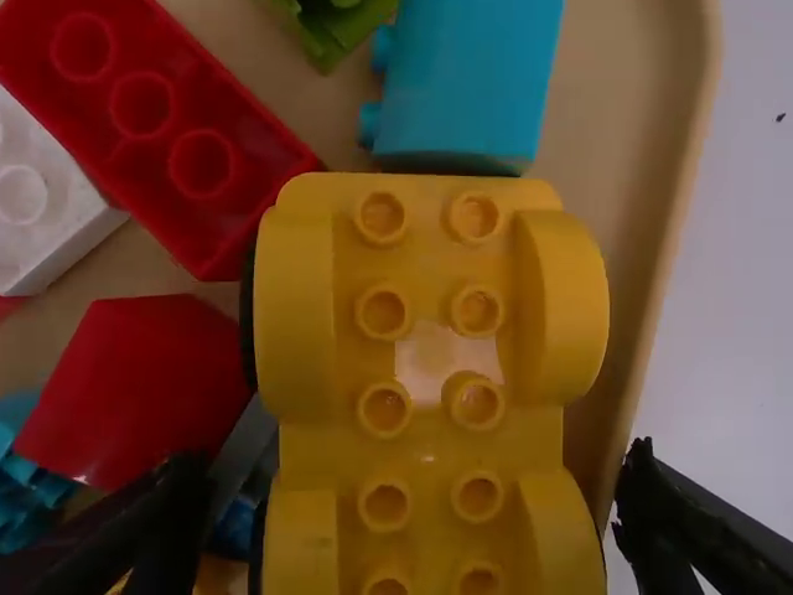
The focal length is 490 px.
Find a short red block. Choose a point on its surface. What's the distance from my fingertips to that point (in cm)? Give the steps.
Where the fingertips would meet: pixel (409, 477), depth ≈ 9.5 cm
Short red block: pixel (143, 386), depth ≈ 8.8 cm
Ahead = object depth - fingertip depth = 8.8 - 9.5 = -0.7 cm
Right of the fingertips ≈ -4.9 cm
Down from the fingertips ≈ -1.9 cm
Total distance = √(ahead² + right² + down²) = √((-0.7)² + (-4.9)² + (-1.9)²) = 5.3 cm
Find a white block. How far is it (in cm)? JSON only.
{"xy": [43, 191], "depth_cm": 10.0}
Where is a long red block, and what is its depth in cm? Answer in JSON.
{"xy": [143, 104], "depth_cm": 9.0}
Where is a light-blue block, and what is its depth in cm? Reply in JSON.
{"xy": [470, 81], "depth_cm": 8.0}
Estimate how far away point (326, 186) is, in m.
0.078
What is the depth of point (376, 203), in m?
0.077
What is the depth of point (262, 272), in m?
0.067
